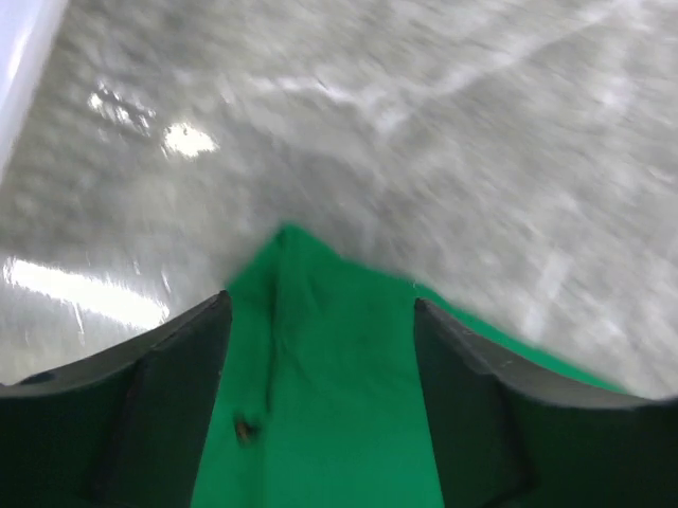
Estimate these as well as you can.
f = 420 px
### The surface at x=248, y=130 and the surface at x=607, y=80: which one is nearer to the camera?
From the camera's viewpoint, the closer of the surface at x=248, y=130 and the surface at x=607, y=80 is the surface at x=248, y=130.

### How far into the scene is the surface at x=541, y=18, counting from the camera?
Looking through the camera, the surface at x=541, y=18 is about 0.222m away.

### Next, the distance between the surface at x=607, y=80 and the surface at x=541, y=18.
distance from the surface at x=607, y=80 to the surface at x=541, y=18 is roughly 0.057m

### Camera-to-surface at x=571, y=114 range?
Along the camera's viewing axis, the surface at x=571, y=114 is 0.238m out.

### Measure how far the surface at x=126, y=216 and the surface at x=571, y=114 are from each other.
The 3D distance between the surface at x=126, y=216 and the surface at x=571, y=114 comes to 0.247m.

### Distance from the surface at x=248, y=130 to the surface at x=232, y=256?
Measured in 3D, the distance from the surface at x=232, y=256 to the surface at x=248, y=130 is 0.062m.

